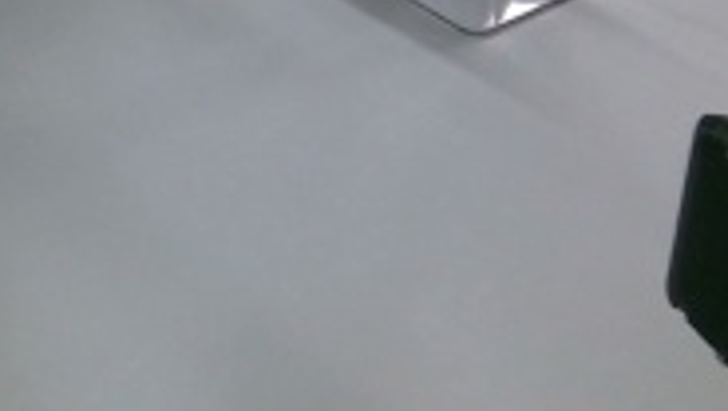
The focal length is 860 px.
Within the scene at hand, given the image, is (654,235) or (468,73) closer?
(654,235)

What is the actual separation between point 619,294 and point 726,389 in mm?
32

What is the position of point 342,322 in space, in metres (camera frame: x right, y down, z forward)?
(-0.007, 0.029, 0.227)

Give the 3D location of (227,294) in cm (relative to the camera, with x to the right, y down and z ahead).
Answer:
(-3.7, 2.4, 23.1)

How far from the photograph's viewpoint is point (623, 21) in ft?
1.099

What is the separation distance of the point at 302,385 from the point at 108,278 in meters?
0.062

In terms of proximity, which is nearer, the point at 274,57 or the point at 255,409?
the point at 255,409

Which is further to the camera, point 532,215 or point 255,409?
point 532,215

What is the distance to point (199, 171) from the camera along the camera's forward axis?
0.266 meters

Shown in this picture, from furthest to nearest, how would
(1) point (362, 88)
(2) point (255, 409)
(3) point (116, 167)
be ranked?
(1) point (362, 88), (3) point (116, 167), (2) point (255, 409)

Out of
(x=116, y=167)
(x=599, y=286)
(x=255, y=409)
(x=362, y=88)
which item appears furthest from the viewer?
(x=362, y=88)

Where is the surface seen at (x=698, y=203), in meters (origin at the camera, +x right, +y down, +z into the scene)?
(0.033, -0.001, 0.094)

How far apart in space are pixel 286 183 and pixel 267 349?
0.062 metres

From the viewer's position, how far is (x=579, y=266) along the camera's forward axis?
0.801 feet

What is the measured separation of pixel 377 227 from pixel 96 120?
10.5cm

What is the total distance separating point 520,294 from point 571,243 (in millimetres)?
25

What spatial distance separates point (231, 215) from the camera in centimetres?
25.3

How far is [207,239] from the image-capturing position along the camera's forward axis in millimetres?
246

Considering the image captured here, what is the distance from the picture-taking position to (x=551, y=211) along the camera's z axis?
0.853ft

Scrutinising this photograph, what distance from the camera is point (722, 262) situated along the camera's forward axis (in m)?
0.092

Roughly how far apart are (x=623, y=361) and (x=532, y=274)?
31 mm

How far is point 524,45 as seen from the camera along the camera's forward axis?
1.058ft

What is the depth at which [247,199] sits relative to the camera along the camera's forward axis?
0.258 metres
